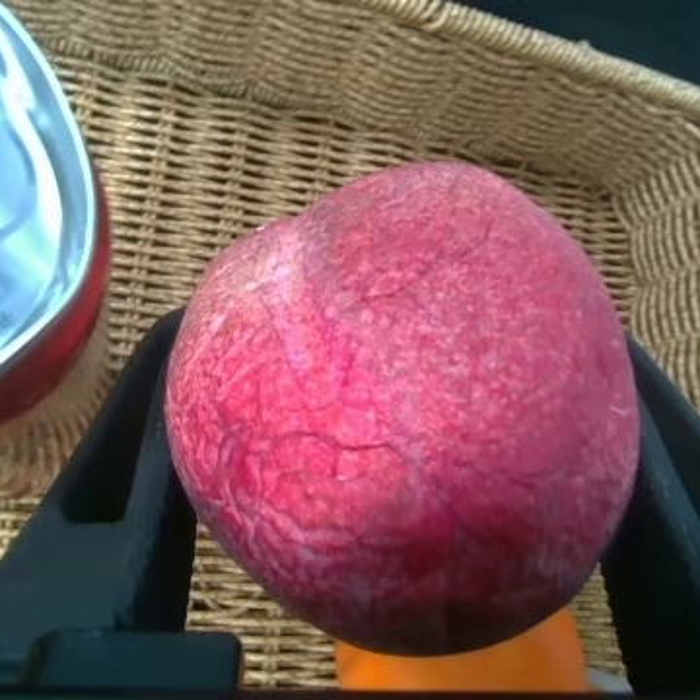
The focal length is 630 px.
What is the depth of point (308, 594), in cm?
7.6
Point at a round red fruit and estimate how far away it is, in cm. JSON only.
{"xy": [401, 391], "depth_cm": 7.2}
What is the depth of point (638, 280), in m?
0.278
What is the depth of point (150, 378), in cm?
10.9
